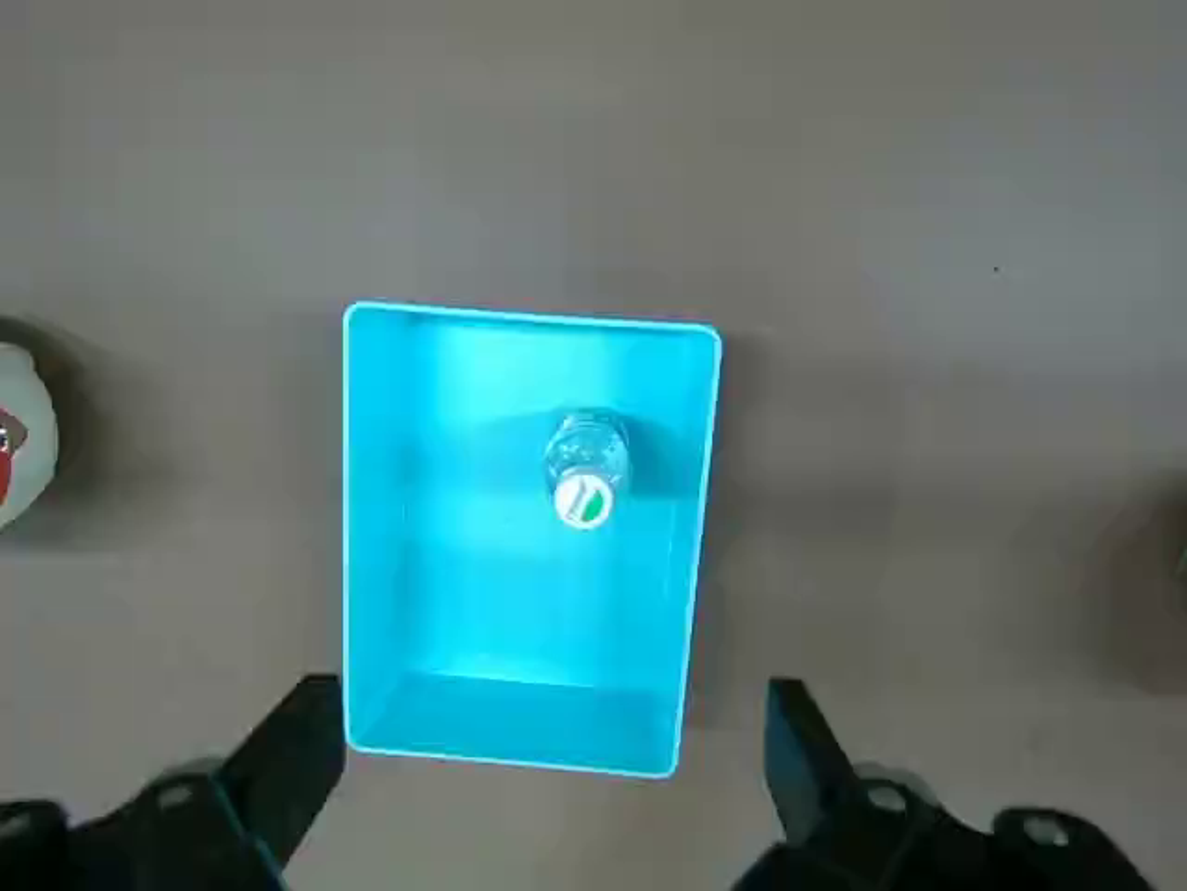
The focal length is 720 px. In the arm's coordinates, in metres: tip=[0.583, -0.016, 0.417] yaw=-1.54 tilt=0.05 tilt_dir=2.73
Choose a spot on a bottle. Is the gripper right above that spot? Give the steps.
Bottle: at (590, 470)
Where the gripper would land: (600, 458)
Gap right in the picture ≈ -0.005 m
Gap up in the picture ≈ -0.004 m
Picture right, in the arm's axes = (cos(yaw), sin(yaw)) = (cos(-1.54), sin(-1.54)) = (0.031, -1.000)
Picture up, in the arm's axes = (-sin(yaw), cos(yaw)) = (1.000, 0.031)
Move = gap right × picture right + gap up × picture up = -0.005 × (0.031, -1.000) + (-0.004) × (1.000, 0.031) = (-0.004, 0.005) m
Target = tip + move = (0.583, -0.016) + (-0.004, 0.005) = (0.579, -0.011) m
Distance to move = √((-0.004)² + 0.005²) = 0.006 m
Lined up (within 0.02 m)? 0.006 < 0.02, so yes
